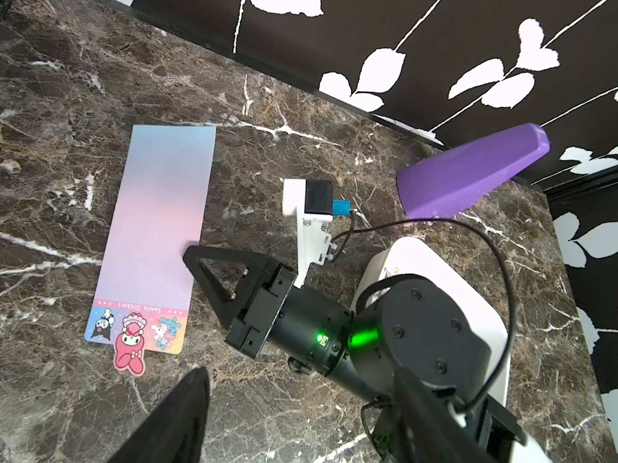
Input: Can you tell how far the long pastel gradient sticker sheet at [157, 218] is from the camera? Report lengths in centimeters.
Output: Looks like 32.2 centimeters.
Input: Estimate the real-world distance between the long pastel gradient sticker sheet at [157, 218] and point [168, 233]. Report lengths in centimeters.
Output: Straight line: 2.0 centimeters.
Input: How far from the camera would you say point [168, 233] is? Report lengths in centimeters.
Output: Maybe 32.3 centimeters.
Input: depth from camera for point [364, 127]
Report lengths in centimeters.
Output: Its depth is about 53.3 centimeters.
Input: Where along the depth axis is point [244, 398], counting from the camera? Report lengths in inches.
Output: 12.6 inches.
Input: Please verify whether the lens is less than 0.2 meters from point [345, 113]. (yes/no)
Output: no
